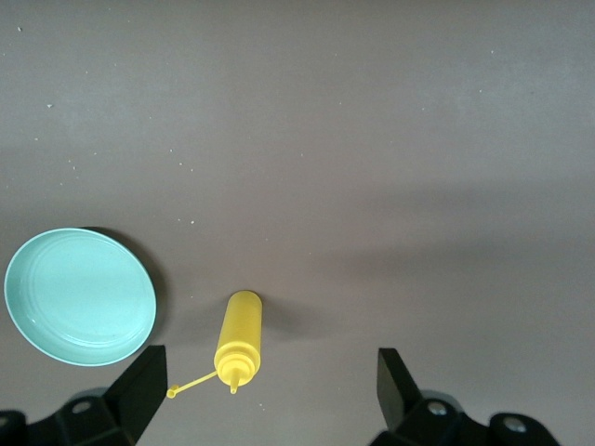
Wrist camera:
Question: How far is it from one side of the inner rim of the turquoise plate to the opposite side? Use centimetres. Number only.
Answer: 18.8

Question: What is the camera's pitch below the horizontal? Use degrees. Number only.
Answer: 77

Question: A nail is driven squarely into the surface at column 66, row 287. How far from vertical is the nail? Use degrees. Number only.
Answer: 2

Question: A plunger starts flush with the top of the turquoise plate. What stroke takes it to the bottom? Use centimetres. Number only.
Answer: 2.2

